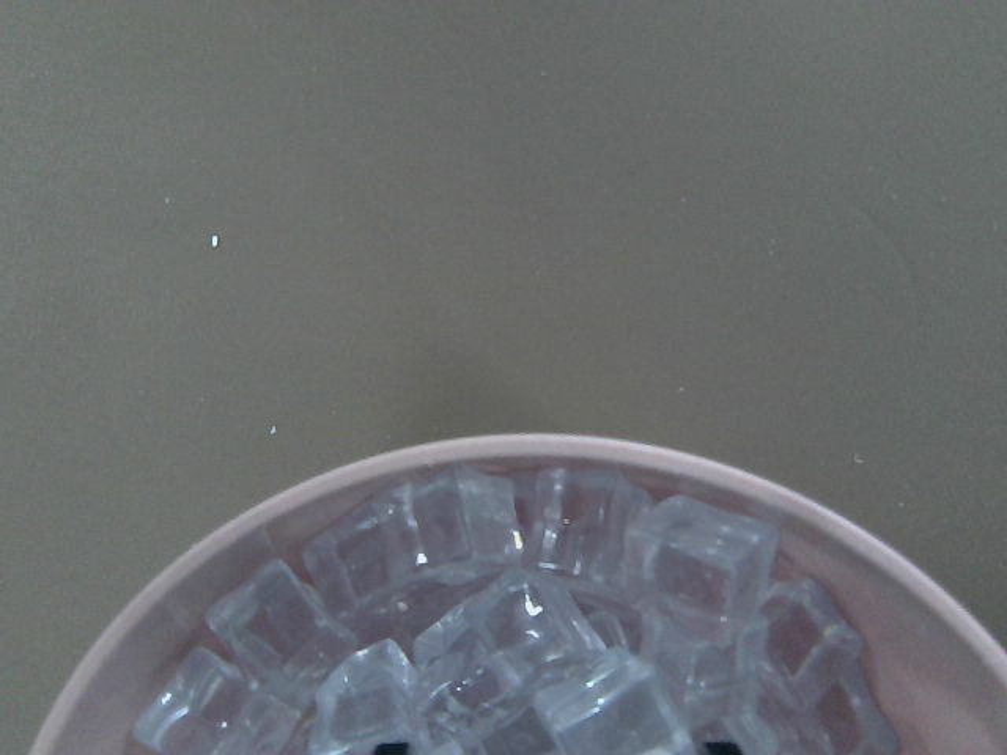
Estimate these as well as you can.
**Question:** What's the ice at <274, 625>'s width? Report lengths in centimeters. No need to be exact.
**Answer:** Something like 3 centimeters.

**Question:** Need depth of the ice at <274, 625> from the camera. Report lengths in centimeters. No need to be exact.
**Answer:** 16 centimeters.

